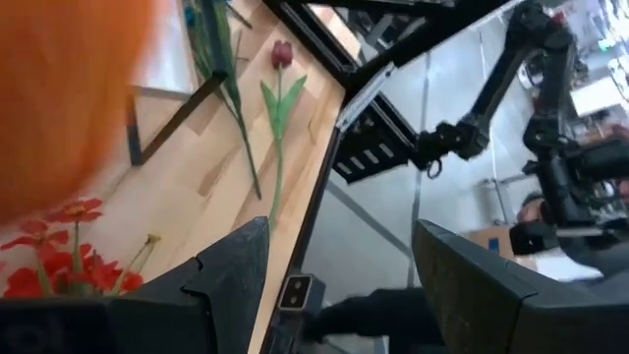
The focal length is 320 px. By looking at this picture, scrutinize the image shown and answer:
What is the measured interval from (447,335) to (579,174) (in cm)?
60.8

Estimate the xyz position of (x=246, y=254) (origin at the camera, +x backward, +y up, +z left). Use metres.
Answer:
(-0.083, -0.019, 0.018)

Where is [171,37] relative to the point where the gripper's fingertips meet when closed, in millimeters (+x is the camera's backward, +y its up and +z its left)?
(-118, 121, 115)

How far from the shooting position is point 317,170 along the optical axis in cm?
52.0

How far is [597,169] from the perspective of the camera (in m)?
0.522

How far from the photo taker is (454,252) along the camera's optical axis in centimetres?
8.2

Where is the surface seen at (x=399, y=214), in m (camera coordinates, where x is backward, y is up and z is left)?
(-2.297, -0.254, -0.599)

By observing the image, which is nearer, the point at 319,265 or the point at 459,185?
the point at 319,265

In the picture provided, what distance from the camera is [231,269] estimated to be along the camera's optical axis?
0.073 metres

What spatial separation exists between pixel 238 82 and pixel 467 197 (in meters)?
3.308

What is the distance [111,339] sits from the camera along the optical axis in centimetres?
3.7

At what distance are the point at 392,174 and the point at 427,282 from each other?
2.376 meters

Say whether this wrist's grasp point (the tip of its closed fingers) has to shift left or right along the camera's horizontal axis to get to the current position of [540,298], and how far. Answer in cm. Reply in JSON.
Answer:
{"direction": "right", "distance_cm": 3.2}

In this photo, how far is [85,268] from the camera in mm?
247

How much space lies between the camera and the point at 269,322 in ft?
1.242

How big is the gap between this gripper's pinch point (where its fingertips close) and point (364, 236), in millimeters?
1872

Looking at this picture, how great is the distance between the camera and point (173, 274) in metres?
0.066

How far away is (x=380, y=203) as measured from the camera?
7.144 ft

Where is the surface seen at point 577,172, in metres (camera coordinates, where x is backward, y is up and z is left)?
(-0.534, 0.012, -0.443)

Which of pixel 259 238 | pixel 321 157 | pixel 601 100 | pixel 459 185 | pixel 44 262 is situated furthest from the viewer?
pixel 601 100

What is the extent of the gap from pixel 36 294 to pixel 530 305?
1.007 feet

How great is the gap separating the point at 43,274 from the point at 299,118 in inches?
15.11

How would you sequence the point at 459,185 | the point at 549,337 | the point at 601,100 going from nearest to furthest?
the point at 549,337, the point at 459,185, the point at 601,100

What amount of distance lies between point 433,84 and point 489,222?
1644mm

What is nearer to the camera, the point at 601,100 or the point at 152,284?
the point at 152,284

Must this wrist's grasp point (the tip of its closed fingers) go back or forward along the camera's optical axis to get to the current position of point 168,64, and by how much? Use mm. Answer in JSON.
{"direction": "forward", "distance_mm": 110}

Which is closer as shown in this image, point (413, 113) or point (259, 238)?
point (259, 238)
